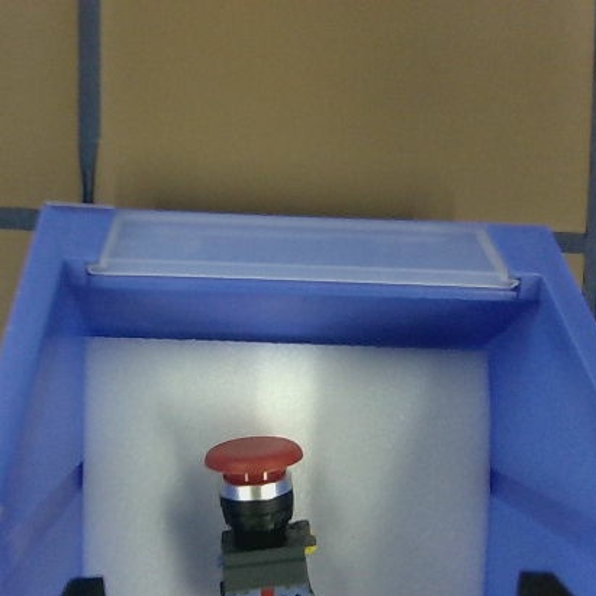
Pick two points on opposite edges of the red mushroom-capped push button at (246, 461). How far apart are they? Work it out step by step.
Physical size ≈ 3.6 cm
Edges: (205, 461), (296, 461)
Apparent size = 296 − 205 = 91 px
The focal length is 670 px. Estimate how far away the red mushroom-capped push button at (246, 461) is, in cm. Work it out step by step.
Distance = focal length × physical size ÷ apparent size = 670 × 3.6 ÷ 91 = 26.5 cm
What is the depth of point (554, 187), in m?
0.320
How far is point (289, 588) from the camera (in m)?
0.257
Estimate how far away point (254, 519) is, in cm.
25.8
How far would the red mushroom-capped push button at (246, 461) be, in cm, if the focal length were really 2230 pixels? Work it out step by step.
Distance = focal length × physical size ÷ apparent size = 2230 × 3.6 ÷ 91 = 88.2 cm
